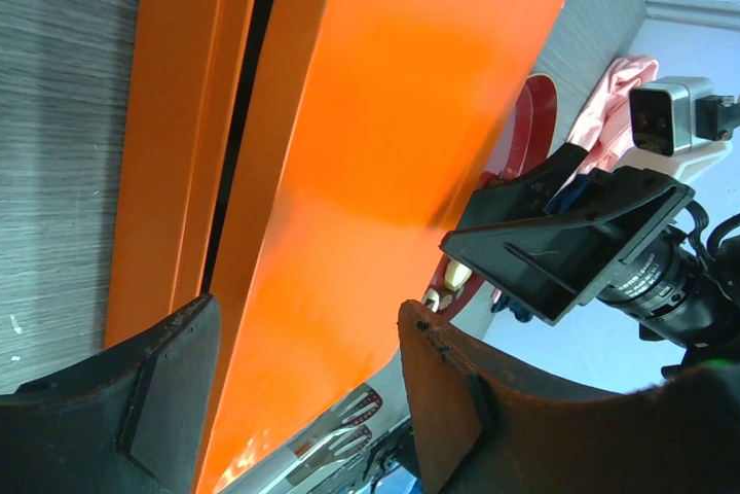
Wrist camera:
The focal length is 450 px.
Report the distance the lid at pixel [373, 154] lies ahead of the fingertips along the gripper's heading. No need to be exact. 6 centimetres.
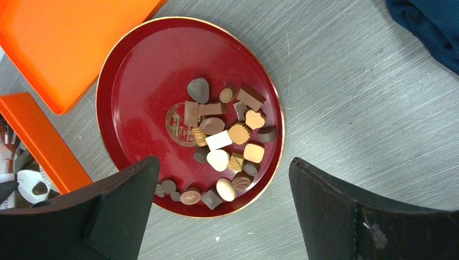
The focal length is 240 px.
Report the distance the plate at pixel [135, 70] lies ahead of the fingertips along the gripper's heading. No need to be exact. 23 centimetres.
